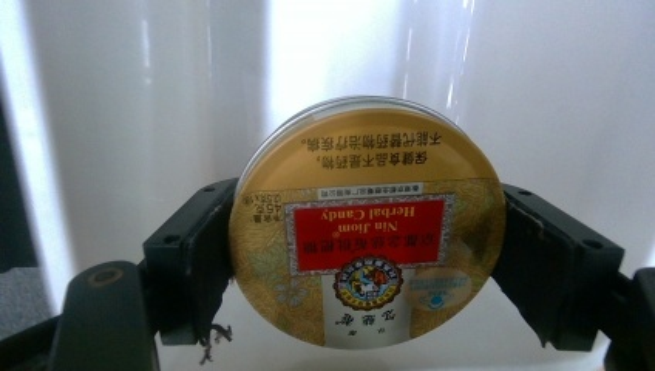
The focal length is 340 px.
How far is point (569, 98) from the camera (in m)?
0.221
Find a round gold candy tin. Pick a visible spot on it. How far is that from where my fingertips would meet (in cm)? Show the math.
Where the fingertips would meet: pixel (353, 204), depth ≈ 11.2 cm
Round gold candy tin: pixel (366, 221), depth ≈ 7.9 cm
Ahead = object depth − fingertip depth = 7.9 − 11.2 = -3.3 cm
Right of the fingertips ≈ 0.0 cm
Down from the fingertips ≈ 0.2 cm
Distance = √(ahead² + right² + down²) = √((-3.3)² + 0.0² + 0.2²) = 3.3 cm
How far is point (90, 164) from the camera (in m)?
0.200
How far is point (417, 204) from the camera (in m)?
0.078
